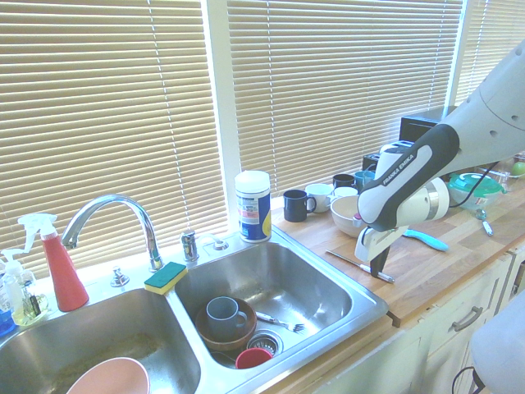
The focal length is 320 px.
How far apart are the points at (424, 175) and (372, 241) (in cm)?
26.0
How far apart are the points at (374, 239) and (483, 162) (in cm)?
30.2
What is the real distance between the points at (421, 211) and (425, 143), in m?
0.17
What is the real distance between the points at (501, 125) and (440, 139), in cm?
7.4
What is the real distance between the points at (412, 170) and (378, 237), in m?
0.26
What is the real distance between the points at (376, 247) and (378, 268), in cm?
10.7
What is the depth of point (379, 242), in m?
0.76
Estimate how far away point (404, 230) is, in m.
0.84
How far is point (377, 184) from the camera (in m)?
0.60
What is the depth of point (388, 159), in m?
0.68
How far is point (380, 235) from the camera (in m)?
0.75
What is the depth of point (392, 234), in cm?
79.6
